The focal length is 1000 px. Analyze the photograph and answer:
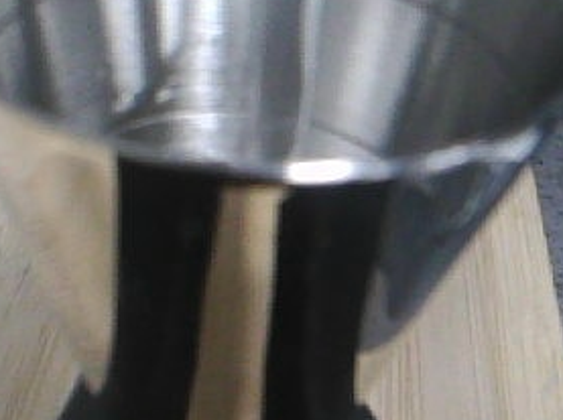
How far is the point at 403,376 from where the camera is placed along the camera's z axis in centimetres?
22.7

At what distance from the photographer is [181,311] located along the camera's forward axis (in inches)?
2.99

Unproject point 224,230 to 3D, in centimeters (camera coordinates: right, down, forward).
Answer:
(-0.4, 0.1, 6.9)

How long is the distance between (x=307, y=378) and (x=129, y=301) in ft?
0.054

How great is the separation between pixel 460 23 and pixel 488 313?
0.488 ft

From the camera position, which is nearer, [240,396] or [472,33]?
[240,396]

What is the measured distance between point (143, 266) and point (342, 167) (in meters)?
0.017

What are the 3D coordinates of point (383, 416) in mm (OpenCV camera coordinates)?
(21, 44, 217)

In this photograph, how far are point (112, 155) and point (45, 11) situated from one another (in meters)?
0.047

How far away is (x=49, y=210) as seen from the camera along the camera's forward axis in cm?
7.5

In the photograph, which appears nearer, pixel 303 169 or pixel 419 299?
pixel 303 169

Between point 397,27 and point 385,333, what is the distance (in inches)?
1.68

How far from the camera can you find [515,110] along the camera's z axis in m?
0.101

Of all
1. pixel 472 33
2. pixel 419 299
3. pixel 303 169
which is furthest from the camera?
pixel 472 33

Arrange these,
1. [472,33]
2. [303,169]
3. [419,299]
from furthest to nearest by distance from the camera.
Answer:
[472,33] → [419,299] → [303,169]

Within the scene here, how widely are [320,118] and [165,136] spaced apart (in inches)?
0.77

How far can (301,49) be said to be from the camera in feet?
0.401

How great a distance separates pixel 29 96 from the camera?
0.107 m

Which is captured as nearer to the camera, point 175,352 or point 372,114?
point 175,352

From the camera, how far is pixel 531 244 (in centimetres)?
27.1

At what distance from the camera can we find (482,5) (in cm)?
10.6

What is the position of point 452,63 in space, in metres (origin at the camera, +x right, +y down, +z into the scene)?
(0.019, -0.016, 0.111)

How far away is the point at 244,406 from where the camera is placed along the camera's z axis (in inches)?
3.30
